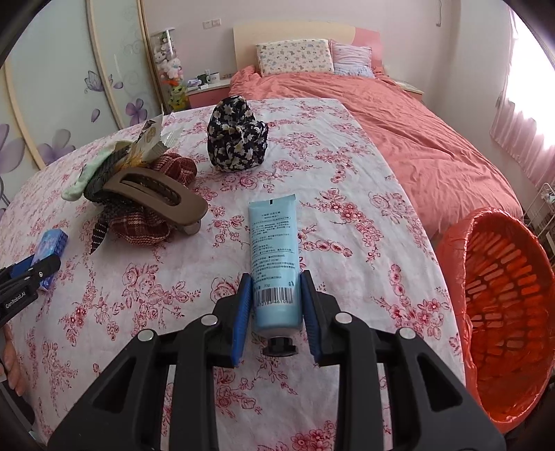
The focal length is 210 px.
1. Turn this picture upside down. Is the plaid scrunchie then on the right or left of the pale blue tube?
right
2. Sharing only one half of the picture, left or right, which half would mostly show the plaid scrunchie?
left
